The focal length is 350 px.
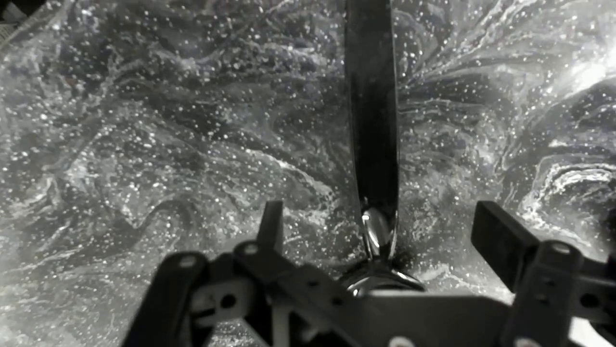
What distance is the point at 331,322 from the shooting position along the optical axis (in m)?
0.08

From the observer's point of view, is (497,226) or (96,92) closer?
(497,226)

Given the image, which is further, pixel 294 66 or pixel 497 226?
pixel 294 66

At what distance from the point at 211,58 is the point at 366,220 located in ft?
0.37

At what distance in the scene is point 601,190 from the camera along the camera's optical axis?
0.589ft

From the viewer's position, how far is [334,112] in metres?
0.17

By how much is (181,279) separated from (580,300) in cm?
12.5

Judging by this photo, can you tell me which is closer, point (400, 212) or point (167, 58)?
point (167, 58)

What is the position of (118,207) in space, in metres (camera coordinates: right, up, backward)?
(-0.114, -0.020, -0.208)

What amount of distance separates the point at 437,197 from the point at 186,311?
143 millimetres

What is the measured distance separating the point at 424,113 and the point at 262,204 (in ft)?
0.32

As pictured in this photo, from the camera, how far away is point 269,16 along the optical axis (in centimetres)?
15.1

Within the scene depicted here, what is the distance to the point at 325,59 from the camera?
0.517 feet

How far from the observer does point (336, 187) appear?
19.0cm

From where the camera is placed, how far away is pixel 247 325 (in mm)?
114

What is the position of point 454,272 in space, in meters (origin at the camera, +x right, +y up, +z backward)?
(0.087, -0.059, -0.214)

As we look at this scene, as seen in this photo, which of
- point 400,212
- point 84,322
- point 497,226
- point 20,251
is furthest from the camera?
point 84,322

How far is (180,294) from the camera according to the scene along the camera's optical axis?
0.305 ft

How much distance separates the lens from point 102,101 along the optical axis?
17.6cm

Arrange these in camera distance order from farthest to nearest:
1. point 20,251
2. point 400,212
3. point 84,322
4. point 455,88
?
point 84,322, point 20,251, point 400,212, point 455,88

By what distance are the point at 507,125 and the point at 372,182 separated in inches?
2.69

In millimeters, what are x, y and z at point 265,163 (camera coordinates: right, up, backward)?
(-24, 6, -186)

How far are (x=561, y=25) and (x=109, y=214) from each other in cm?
24.7
